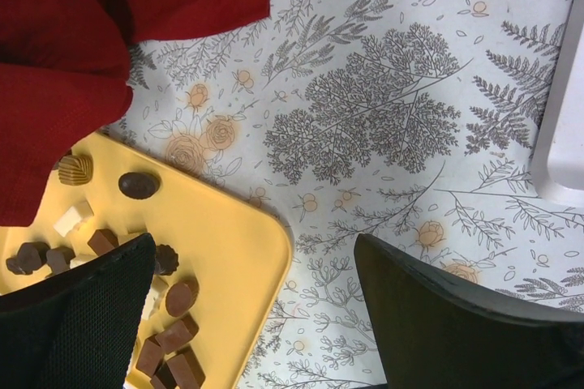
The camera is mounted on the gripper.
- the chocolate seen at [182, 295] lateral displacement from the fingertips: Left 0.07 metres
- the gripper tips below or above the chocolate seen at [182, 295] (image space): Above
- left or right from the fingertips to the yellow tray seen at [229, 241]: Left
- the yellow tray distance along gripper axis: 0.09 metres
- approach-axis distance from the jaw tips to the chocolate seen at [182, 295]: 0.05 metres
